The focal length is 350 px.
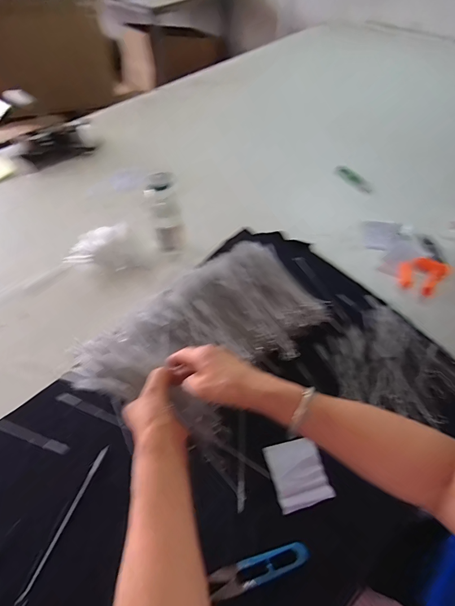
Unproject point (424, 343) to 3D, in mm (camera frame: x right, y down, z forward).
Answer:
(317, 65, 564)

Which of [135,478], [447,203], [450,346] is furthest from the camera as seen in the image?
[447,203]

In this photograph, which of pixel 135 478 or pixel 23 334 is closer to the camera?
pixel 135 478

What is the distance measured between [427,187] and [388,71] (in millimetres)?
394

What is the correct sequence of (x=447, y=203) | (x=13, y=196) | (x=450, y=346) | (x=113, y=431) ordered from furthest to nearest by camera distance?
(x=447, y=203) > (x=13, y=196) > (x=450, y=346) > (x=113, y=431)

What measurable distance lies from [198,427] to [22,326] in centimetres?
36.8

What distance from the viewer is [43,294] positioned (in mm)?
637

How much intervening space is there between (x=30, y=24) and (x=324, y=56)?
120.4 centimetres

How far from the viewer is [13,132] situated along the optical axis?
5.111 ft

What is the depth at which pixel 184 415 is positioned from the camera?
0.434m

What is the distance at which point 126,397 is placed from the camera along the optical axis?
44.6 cm

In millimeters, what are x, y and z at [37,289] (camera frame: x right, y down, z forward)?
(-348, -24, 643)

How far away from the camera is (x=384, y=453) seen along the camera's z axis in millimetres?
353

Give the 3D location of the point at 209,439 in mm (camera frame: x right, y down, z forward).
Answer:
(-22, 168, 433)

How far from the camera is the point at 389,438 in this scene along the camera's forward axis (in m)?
0.354

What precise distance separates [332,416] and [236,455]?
0.459 feet

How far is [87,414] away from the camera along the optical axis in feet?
1.634

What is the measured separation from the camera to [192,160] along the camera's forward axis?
781 millimetres

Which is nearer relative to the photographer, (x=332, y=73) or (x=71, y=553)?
(x=71, y=553)

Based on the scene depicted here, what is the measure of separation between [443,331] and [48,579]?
642 millimetres

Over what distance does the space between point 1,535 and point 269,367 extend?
0.394 metres

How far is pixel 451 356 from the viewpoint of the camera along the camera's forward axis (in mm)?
551

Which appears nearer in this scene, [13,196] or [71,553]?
[71,553]
